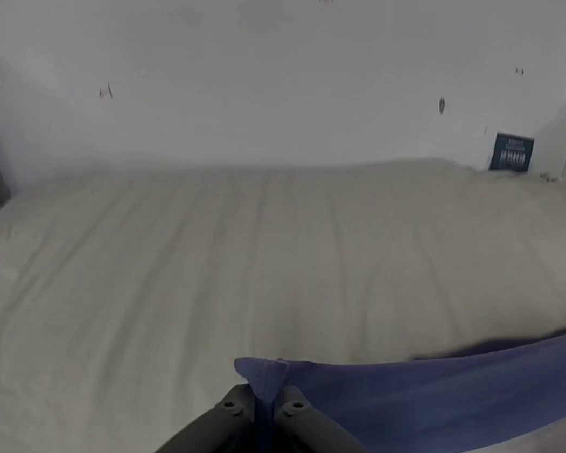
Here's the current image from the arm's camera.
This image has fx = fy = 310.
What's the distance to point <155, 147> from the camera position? I'd say 0.859 m.
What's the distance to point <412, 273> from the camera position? I'd say 0.443 m.
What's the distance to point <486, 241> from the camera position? I'd say 0.504 m.
